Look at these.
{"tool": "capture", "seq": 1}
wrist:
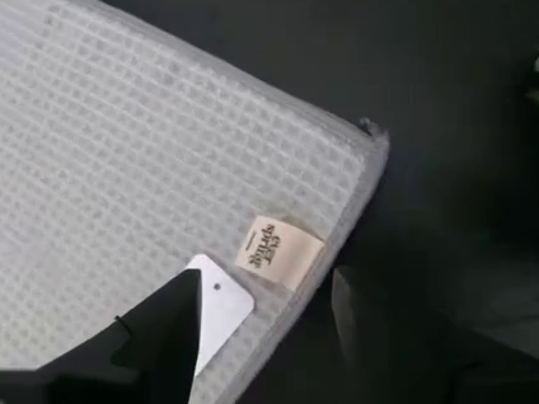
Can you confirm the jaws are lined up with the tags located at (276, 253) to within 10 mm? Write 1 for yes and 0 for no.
0
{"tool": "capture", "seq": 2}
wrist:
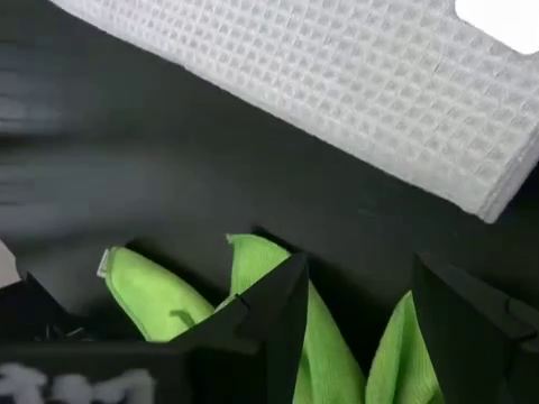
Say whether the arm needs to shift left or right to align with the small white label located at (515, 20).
right
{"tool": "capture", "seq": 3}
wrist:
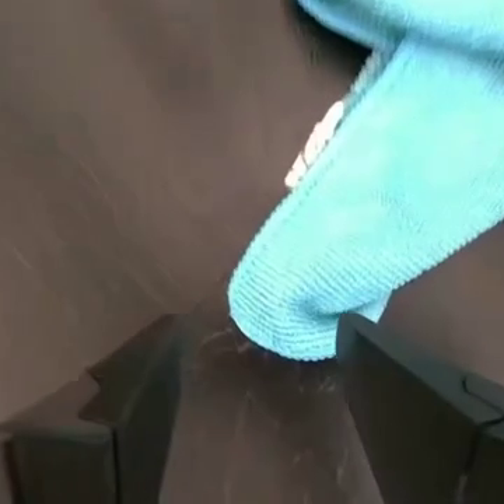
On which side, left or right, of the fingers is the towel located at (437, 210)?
right
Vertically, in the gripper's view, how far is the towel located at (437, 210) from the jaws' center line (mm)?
21 mm up
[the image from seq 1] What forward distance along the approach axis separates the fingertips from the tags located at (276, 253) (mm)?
65 mm
